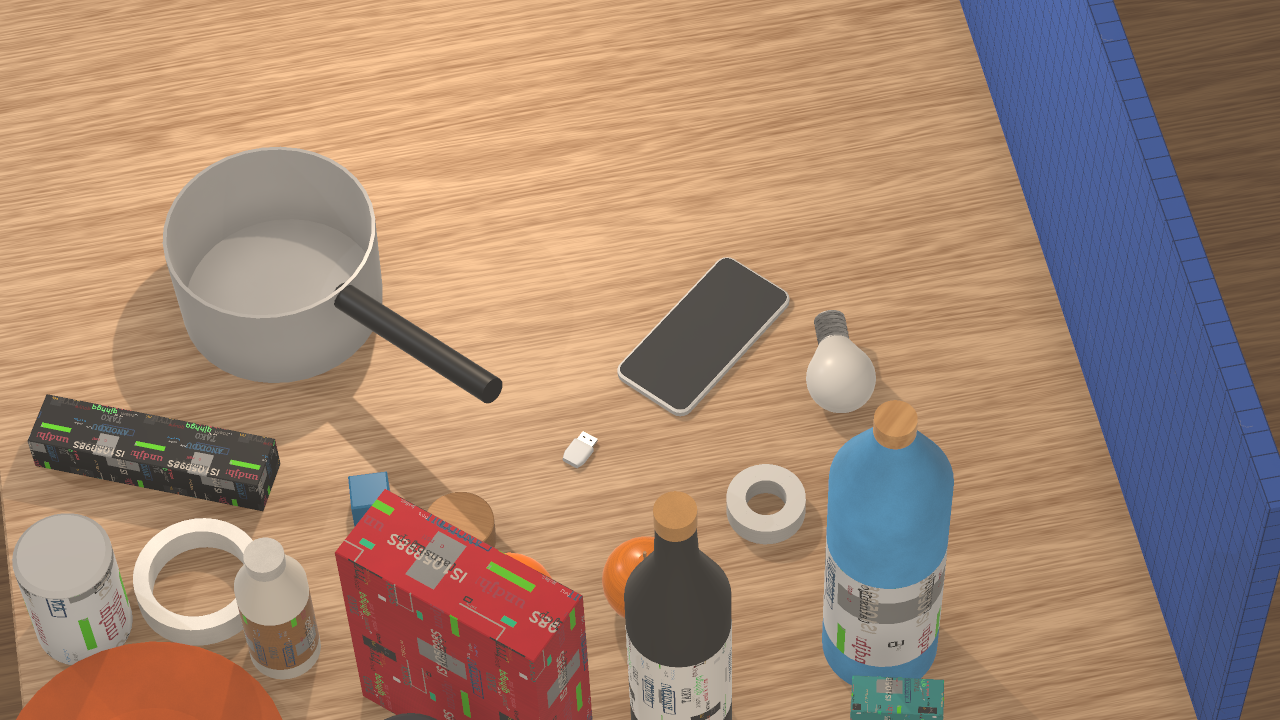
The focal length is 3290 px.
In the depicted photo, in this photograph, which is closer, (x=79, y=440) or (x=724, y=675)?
(x=724, y=675)

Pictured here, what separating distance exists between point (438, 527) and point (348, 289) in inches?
12.89

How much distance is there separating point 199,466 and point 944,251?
2.088 ft

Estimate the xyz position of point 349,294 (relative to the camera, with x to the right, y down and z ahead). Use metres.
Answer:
(-0.228, -0.051, 2.587)

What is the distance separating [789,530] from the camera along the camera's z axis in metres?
2.555

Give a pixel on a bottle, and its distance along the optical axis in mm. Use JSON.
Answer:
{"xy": [886, 549], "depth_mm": 2313}

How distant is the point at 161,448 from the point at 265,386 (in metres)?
0.116

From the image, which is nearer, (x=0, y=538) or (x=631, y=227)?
(x=631, y=227)

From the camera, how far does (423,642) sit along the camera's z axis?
2350mm

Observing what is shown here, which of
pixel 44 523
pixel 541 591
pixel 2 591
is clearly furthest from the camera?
pixel 2 591

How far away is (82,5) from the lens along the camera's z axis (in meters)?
2.888

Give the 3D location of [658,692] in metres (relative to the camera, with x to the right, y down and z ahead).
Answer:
(0.013, 0.239, 2.369)

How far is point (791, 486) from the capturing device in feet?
8.427

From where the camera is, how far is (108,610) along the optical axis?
2.471 metres

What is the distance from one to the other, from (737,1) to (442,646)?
0.777 meters

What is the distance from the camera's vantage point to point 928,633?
2441mm

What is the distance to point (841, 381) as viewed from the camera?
2.586 meters

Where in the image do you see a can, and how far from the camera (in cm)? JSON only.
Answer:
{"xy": [72, 587], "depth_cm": 242.8}

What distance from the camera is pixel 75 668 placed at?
248.8 cm
